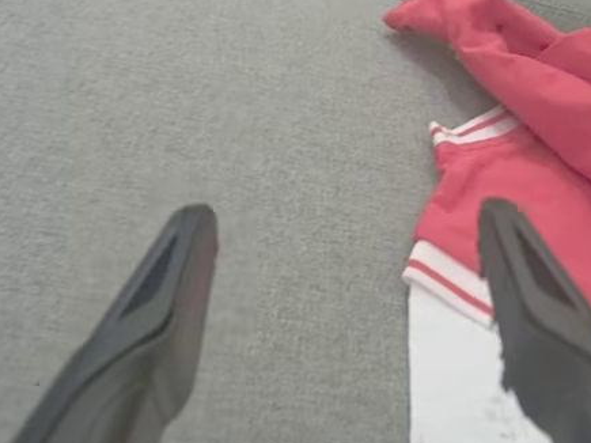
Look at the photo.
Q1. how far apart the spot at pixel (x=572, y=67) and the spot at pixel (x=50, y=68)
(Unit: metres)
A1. 0.236 m

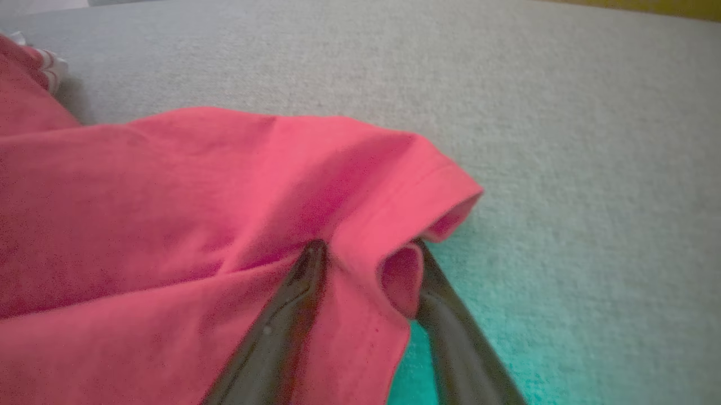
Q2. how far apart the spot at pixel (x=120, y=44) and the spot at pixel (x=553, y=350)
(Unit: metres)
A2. 0.283 m

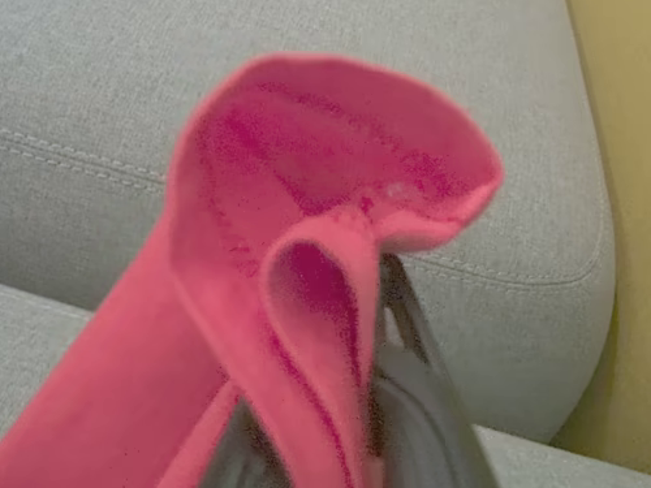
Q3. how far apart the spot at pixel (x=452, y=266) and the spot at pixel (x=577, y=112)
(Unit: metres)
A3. 0.173 m

